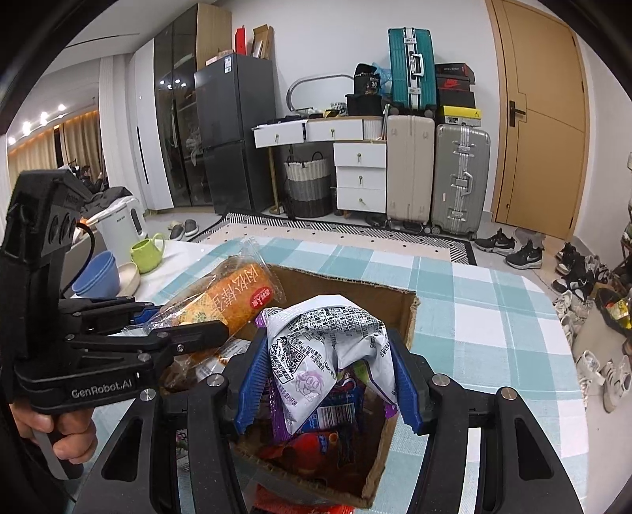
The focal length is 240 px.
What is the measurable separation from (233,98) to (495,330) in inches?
87.13

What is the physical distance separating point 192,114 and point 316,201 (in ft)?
5.759

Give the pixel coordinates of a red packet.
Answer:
(277, 502)

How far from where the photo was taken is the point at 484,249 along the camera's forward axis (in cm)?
140.6

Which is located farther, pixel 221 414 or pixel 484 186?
pixel 484 186

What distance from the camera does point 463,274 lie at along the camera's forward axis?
0.404 m

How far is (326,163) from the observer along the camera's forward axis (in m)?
1.775

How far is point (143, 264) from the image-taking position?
649 millimetres

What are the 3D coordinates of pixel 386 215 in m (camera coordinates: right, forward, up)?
(0.441, 1.738, 0.437)

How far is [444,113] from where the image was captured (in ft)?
4.056

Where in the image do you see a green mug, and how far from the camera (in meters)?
(148, 253), 0.655 meters

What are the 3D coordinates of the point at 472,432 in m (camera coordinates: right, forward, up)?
(0.152, 0.179, -0.166)

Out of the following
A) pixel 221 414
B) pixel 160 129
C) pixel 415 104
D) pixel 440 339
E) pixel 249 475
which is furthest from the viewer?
pixel 160 129

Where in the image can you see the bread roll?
(229, 301)

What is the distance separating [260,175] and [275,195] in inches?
9.38

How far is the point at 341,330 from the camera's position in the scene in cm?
10.1

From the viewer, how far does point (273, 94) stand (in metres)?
1.797

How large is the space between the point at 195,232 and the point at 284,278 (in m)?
2.125

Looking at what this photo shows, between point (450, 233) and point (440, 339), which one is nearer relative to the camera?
point (440, 339)

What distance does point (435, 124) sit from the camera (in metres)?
1.226

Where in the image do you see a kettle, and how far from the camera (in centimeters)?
(123, 225), 67.0 centimeters
